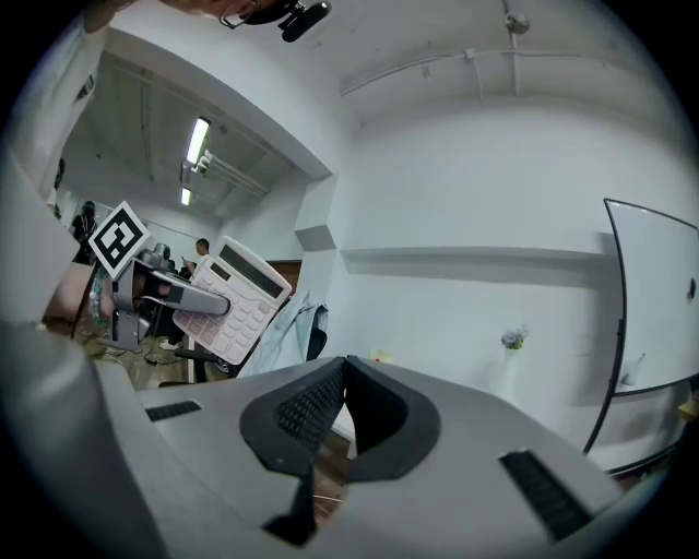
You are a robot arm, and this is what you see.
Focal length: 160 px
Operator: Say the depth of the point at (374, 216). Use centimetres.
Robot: 116.2cm
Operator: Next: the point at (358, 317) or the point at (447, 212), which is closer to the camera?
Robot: the point at (447, 212)
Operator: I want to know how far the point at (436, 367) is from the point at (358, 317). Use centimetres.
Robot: 63.3cm
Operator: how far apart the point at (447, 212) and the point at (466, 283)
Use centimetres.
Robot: 44.0cm
